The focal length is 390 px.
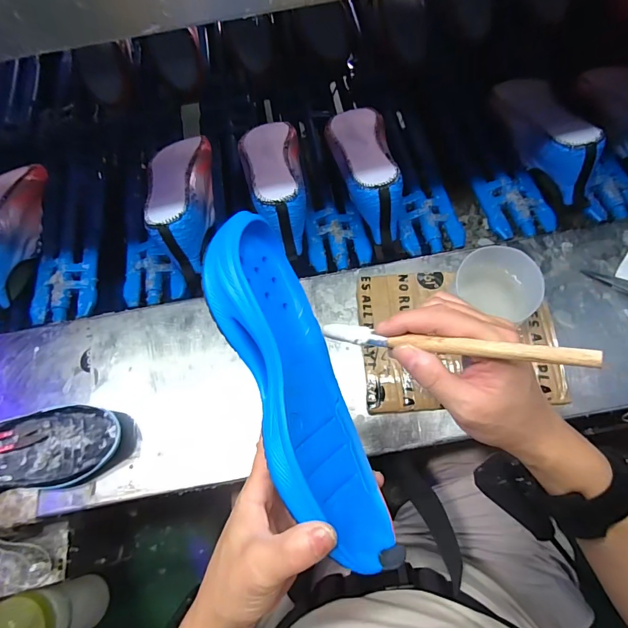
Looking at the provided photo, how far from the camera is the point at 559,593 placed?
450 mm

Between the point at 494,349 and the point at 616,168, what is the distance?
594 mm

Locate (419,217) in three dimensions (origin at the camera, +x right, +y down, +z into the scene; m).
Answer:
(0.163, -0.149, 0.601)

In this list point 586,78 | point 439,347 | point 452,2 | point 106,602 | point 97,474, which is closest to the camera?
point 439,347

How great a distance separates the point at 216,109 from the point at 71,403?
561 mm

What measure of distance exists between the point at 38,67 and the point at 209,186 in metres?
0.57

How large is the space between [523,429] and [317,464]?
0.15 meters

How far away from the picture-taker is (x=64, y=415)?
47.3cm

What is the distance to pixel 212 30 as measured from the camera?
2.739 feet

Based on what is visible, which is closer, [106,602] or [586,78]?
[106,602]

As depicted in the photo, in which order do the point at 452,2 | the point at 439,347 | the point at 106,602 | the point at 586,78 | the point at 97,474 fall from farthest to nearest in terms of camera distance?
the point at 452,2 > the point at 586,78 > the point at 106,602 > the point at 97,474 > the point at 439,347

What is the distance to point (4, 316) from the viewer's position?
23.10 inches

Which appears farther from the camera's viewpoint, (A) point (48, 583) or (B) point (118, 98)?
(B) point (118, 98)

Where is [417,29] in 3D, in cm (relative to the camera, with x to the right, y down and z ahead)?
(19.5, -53.8, 73.7)

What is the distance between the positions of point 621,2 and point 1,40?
0.97 m

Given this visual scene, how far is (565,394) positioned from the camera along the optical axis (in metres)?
0.45

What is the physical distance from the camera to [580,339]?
47.4cm

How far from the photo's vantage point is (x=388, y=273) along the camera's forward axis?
532 millimetres

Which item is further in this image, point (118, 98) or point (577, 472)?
point (118, 98)

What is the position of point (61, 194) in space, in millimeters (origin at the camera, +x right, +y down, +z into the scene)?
(-438, -207, 676)

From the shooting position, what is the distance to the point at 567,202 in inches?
22.76

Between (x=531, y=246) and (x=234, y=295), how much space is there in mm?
440

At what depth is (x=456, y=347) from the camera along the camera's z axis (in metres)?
0.25
